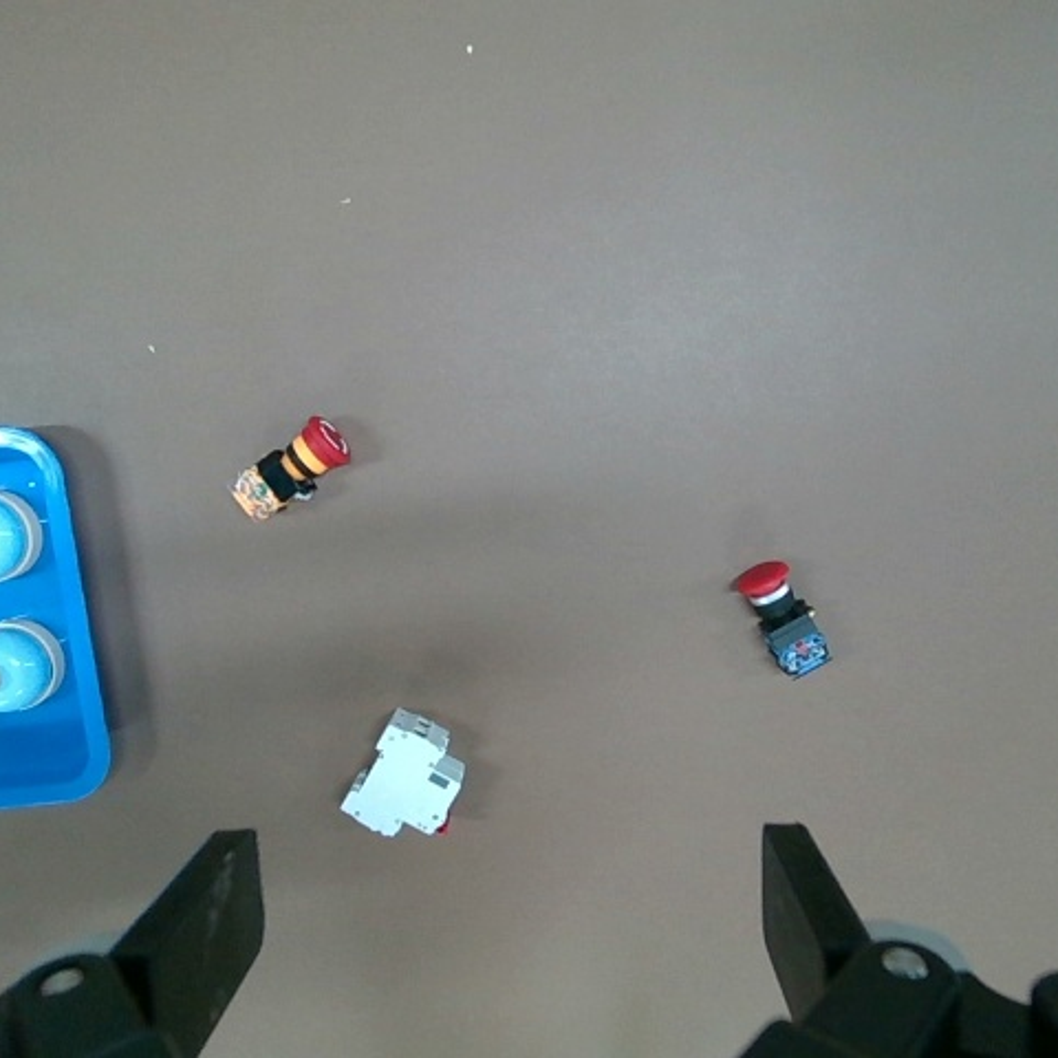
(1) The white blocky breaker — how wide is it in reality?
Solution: 6.0 cm
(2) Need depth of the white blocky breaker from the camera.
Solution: 59.6 cm
